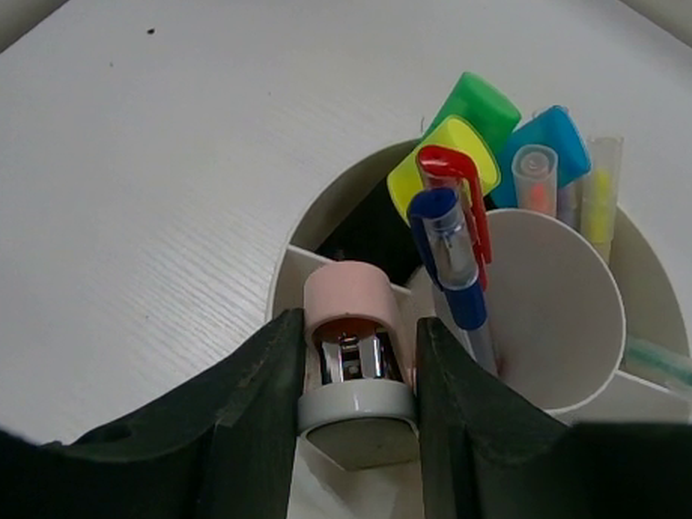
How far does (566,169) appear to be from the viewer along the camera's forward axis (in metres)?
0.191

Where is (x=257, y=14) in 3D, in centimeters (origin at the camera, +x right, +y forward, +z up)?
(-5.0, 33.7, 14.0)

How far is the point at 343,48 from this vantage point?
1.112ft

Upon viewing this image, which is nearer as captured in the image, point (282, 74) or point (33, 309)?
point (33, 309)

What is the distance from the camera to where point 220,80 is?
1.035ft

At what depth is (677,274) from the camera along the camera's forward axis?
323mm

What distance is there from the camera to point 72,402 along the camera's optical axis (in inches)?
9.66

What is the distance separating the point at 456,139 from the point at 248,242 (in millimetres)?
132

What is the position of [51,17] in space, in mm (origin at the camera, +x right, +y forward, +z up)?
(-152, 311, 126)

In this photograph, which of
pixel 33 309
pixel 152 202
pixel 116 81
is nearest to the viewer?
pixel 33 309

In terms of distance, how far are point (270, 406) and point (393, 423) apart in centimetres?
3.2

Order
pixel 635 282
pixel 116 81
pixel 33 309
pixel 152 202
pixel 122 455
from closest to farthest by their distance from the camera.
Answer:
pixel 122 455
pixel 635 282
pixel 33 309
pixel 152 202
pixel 116 81

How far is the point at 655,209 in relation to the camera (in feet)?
1.106

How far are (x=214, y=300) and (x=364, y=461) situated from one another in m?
0.141

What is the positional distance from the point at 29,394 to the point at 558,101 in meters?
0.320

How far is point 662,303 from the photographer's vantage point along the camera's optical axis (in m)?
0.214

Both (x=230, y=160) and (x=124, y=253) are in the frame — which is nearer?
(x=124, y=253)

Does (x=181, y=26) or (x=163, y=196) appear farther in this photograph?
(x=181, y=26)

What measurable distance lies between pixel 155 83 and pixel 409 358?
231mm

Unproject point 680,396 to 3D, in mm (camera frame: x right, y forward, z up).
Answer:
(110, 186, -45)

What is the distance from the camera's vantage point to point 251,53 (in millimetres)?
326

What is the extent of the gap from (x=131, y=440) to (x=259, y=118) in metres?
0.260

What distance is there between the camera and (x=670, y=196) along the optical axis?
34.3 centimetres
